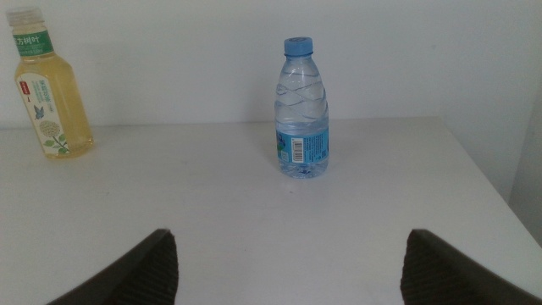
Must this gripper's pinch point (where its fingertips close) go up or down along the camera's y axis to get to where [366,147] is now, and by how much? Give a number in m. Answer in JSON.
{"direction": "up", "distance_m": 0.039}

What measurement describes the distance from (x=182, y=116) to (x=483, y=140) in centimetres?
51.7

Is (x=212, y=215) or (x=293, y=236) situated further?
(x=212, y=215)

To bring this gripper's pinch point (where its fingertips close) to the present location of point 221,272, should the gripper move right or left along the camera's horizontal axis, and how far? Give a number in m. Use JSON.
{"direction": "left", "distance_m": 0.052}

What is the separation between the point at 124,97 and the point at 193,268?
40.3 cm

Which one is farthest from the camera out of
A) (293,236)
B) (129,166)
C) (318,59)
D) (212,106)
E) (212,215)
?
(212,106)

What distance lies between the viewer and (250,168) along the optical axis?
0.521 m

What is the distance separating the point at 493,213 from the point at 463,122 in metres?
0.279

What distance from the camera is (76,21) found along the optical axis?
59.9 cm

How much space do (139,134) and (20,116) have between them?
23.5 cm

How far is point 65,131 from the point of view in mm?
553

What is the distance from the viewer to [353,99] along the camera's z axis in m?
0.632

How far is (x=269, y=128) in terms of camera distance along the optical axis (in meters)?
0.639

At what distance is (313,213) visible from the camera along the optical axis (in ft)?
1.391

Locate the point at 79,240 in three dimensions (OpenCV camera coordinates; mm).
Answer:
(-200, 91, 402)

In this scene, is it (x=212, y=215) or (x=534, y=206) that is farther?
(x=534, y=206)

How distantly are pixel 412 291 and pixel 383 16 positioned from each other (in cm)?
52.8

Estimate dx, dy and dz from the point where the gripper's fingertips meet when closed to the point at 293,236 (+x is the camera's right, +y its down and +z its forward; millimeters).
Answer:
(16, 54, 271)

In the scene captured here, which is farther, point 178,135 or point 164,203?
point 178,135

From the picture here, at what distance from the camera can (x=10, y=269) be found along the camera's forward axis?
1.202 ft

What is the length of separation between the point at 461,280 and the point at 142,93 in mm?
635

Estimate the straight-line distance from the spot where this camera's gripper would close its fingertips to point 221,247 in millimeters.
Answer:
275

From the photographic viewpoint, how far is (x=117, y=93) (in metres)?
0.655

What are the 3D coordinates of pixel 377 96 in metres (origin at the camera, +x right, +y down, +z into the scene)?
(0.174, -0.092, 0.627)

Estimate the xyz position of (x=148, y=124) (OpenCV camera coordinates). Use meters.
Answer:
(-0.216, -0.051, 0.679)

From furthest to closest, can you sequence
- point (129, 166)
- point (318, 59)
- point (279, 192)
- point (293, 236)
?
1. point (318, 59)
2. point (129, 166)
3. point (279, 192)
4. point (293, 236)

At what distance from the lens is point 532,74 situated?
1.949 feet
